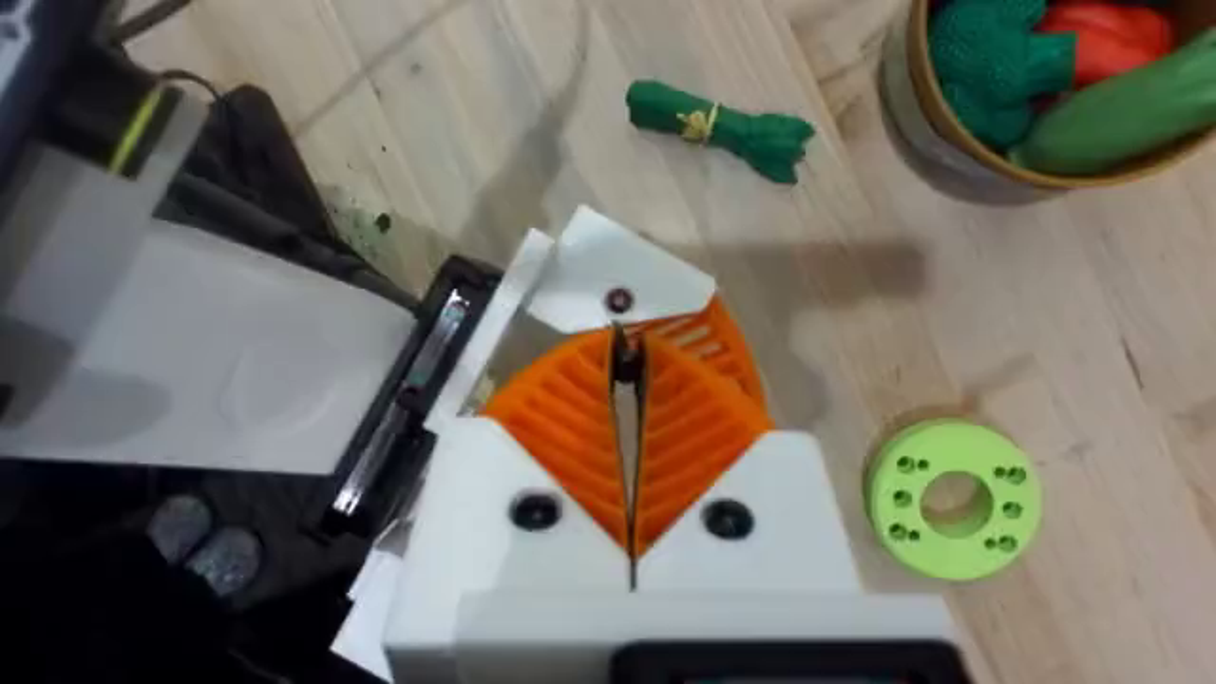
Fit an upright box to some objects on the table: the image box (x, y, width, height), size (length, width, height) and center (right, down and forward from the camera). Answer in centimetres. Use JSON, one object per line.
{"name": "green toy vegetable bundle", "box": [627, 80, 186, 104], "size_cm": [10.0, 3.3, 1.9], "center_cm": [6.0, -11.9, 38.2]}
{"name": "lime green plastic ring", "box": [866, 420, 177, 161], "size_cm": [9.2, 8.7, 2.1], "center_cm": [19.1, 8.6, 39.0]}

